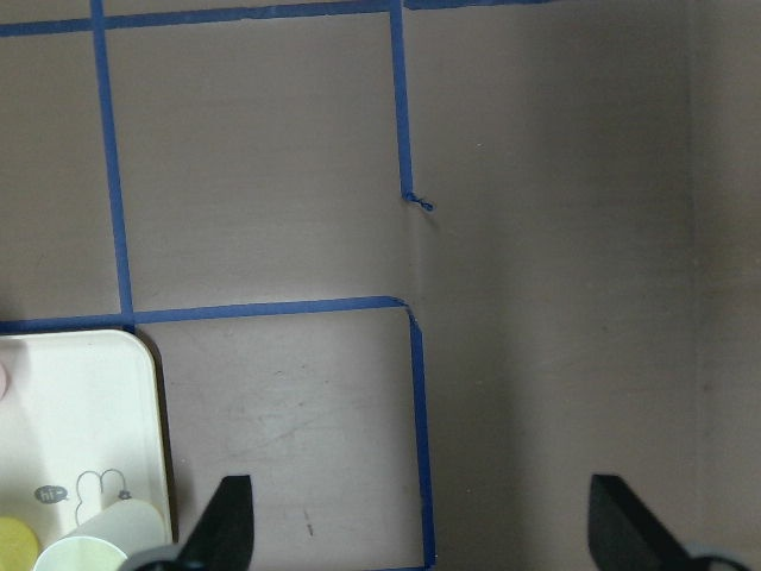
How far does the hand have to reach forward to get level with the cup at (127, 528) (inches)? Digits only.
9.9

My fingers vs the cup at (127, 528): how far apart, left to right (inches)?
left: 8.3

